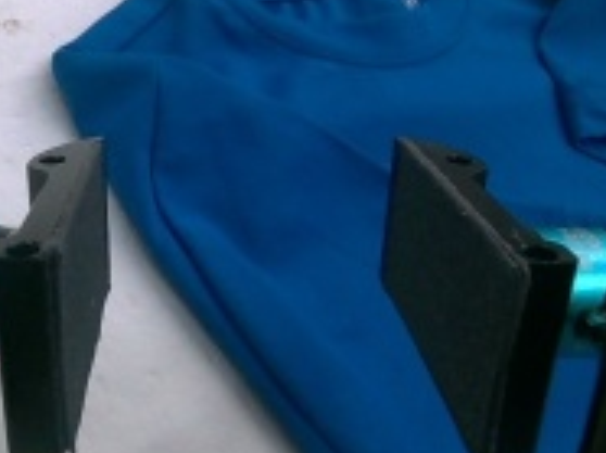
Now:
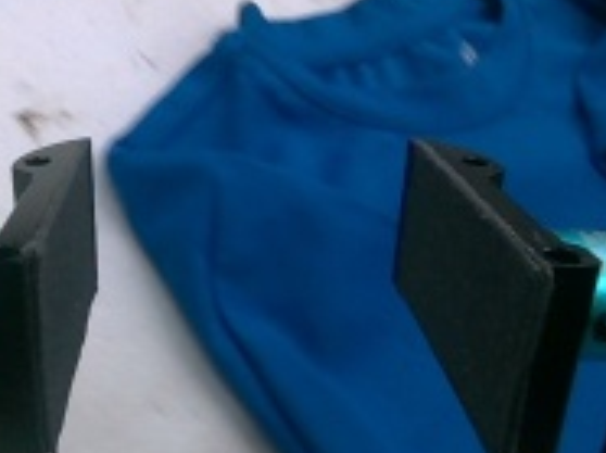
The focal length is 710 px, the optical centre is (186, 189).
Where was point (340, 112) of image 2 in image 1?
[284, 39]
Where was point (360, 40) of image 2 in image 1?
out of view
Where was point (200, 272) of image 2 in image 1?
[142, 169]
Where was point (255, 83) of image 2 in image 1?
[203, 5]
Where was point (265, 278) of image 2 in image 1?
[205, 180]
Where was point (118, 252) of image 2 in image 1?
hidden
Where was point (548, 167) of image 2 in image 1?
[480, 105]
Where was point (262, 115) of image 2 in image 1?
[209, 36]
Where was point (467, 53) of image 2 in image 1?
out of view
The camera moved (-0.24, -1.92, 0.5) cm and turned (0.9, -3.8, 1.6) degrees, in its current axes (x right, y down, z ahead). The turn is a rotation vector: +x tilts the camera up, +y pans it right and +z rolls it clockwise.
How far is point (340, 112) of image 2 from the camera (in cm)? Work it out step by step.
Same point in image 1: (284, 39)
Lens distortion: small
With the camera's turn undone = (284, 39) rotated by (-0.9, 3.8, -1.6) degrees = (328, 46)
Disparity in y = 46 - 112 = -66 px
Pixels from centre = 46 - 189 = -143 px
Depth = (focal length × move down - pixels from centre × move ahead) / disparity = (710 × (-1.92) - (-143) × 0.5) / (-66) = (-1363.2 - (-71.5)) / (-66) = -1291.7 / (-66) = 19.6 cm
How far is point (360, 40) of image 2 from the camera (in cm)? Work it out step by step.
Same point in image 1: out of view, so can't triangulate
Depth by eye ≈ 22.1 cm
